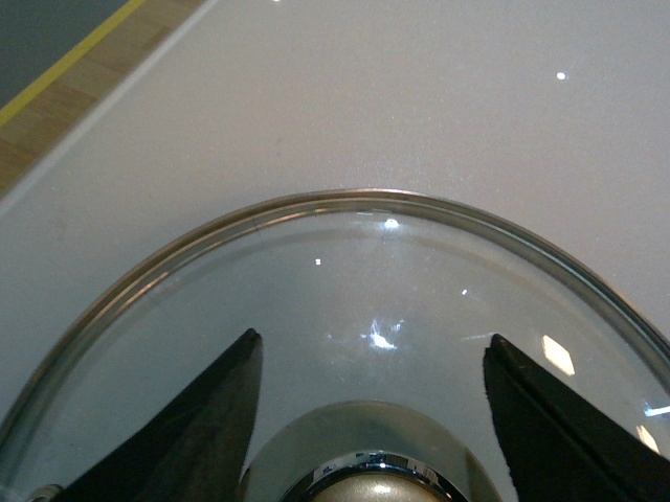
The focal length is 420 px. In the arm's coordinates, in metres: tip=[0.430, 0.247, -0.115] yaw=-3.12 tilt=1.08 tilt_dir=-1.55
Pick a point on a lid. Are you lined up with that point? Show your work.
Lid: at (378, 293)
Going straight down, the gripper lands at: (356, 396)
Error right in the image ≈ 0.009 m
Error up in the image ≈ 0.039 m
Image right, in the arm's axes = (cos(yaw), sin(yaw)) = (cos(-3.12), sin(-3.12)) = (-1.000, -0.022)
Image up, in the arm's axes = (-sin(yaw), cos(yaw)) = (0.022, -1.000)
Move = error right × image right + error up × image up = 0.009 × (-1.000, -0.022) + 0.039 × (0.022, -1.000) = (-0.008, -0.039) m
New position = tip + move = (0.430, 0.247) + (-0.008, -0.039) = (0.422, 0.208) m
Length of the move = √((-0.008)² + (-0.039)²) = 0.040 m
Lined up (within 0.02 m)? 0.040 ≥ 0.02, so no
